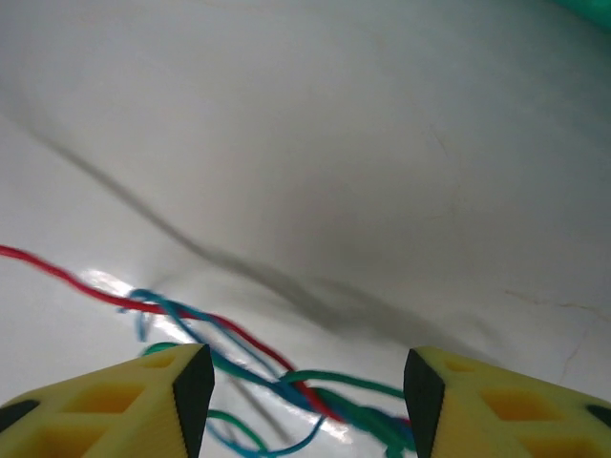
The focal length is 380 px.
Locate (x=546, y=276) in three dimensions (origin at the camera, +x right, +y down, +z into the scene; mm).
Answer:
(94, 18, 144)

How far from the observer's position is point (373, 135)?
0.472 feet

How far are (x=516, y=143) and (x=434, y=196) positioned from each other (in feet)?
0.120

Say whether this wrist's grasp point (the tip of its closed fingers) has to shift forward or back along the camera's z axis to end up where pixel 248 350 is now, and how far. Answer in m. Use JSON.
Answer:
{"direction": "forward", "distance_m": 0.058}

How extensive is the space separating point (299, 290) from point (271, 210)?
3.4 centimetres

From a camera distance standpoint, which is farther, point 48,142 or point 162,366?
point 48,142

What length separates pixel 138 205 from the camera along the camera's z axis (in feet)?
0.490

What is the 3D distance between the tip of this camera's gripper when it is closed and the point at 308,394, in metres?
0.044

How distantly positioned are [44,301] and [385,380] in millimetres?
143

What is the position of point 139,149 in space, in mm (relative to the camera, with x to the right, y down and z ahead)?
(-65, -32, 148)

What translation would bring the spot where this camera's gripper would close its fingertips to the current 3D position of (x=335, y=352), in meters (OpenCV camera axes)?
(0.011, 0.016, 0.056)

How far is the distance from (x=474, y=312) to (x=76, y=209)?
6.45 inches

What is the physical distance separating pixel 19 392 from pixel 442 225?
0.616ft

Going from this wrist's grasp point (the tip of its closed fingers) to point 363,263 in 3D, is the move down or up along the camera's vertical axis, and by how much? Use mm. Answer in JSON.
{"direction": "up", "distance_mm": 20}

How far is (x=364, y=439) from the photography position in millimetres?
152

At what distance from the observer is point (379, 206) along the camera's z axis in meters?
0.145

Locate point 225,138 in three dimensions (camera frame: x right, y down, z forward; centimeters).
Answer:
(-3.0, -3.5, 14.6)

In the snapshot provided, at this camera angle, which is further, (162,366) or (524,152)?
(524,152)

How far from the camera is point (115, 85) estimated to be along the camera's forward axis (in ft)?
0.481

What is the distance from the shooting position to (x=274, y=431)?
15.3 cm

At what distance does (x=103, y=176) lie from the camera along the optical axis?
0.149m

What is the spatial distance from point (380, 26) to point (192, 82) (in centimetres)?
7.5

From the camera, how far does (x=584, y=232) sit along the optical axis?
143 mm

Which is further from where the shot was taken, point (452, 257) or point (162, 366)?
point (452, 257)

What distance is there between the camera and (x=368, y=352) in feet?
0.490
